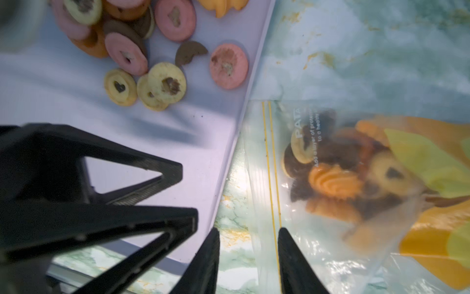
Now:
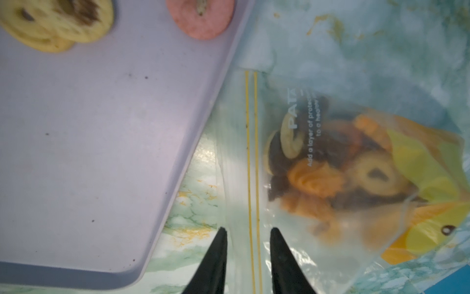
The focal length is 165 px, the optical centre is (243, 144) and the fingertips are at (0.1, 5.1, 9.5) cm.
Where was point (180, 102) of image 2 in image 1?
[221, 129]
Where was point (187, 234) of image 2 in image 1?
[232, 235]
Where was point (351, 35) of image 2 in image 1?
[342, 61]
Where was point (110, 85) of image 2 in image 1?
[184, 123]
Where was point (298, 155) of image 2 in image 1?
[311, 159]
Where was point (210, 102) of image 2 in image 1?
[239, 126]
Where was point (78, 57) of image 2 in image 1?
[170, 111]
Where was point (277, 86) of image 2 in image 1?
[288, 109]
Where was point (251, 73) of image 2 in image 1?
[266, 102]
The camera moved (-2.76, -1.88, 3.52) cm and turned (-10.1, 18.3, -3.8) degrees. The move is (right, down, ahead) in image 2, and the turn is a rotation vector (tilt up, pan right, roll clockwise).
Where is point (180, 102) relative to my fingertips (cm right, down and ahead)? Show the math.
Match in image 1: (221, 129)
Lens distortion: small
Corrected for the turn = (221, 129) rotated by (10.1, -18.3, 3.8) degrees = (163, 92)
Parallax in x = 163 - 180 = -17 px
Pixels from centre = 163 - 243 = -80 px
Depth = (focal length × move right - pixels from centre × move ahead) / parallax = (165 × (-2.76) - (-80) × 3.52) / (-17) = (-455.4 - (-281.6)) / (-17) = -173.8 / (-17) = 10.2 cm
Right of the camera ≈ -4.0 cm
Down from the camera ≈ -2.4 cm
From the fingertips = (right, down, depth) - fingertips = (-4.0, -2.4, 10.2) - (0.1, 5.1, 9.5) = (-4.1, -7.5, 0.7) cm
Would the fingertips close on that exact spot? no
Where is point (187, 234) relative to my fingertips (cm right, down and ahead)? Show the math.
Match in image 1: (232, 235)
Lens distortion: small
Corrected for the turn = (232, 235) rotated by (10.1, -18.3, 3.8) degrees = (174, 203)
Parallax in y = 203 - 234 = -31 px
Pixels from centre = 203 - 144 = 59 px
Depth = (focal length × move down - pixels from centre × move ahead) / parallax = (165 × (-1.88) - 59 × 3.52) / (-31) = (-310.2 - 207.68) / (-31) = -517.88 / (-31) = 16.7 cm
Right of the camera ≈ -5.8 cm
Down from the camera ≈ 8.6 cm
From the fingertips = (right, down, depth) - fingertips = (-5.8, 8.6, 16.7) - (0.1, 5.1, 9.5) = (-5.9, 3.5, 7.2) cm
Would the fingertips close on that exact spot? no
